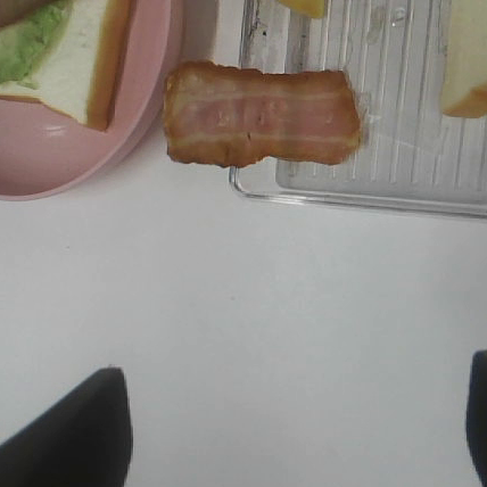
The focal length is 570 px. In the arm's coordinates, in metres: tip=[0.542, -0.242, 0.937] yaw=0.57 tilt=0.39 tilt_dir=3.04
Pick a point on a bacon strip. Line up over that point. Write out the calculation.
Bacon strip: at (231, 116)
Where the gripper would land: (391, 269)
Gap right in the picture ≈ -0.067 m
Gap up in the picture ≈ 0.075 m
Picture right, in the arm's axes = (cos(yaw), sin(yaw)) = (cos(0.57), sin(0.57)) = (0.842, 0.540)
Picture up, in the arm's axes = (-sin(yaw), cos(yaw)) = (-0.540, 0.842)
Move = gap right × picture right + gap up × picture up = -0.067 × (0.842, 0.540) + 0.075 × (-0.540, 0.842) = (-0.097, 0.027) m
Target = tip + move = (0.542, -0.242) + (-0.097, 0.027) = (0.445, -0.215) m
Distance to move = √((-0.097)² + 0.027²) = 0.101 m
Lined up before moving (within 0.02 m)? 0.101 ≥ 0.02, so no
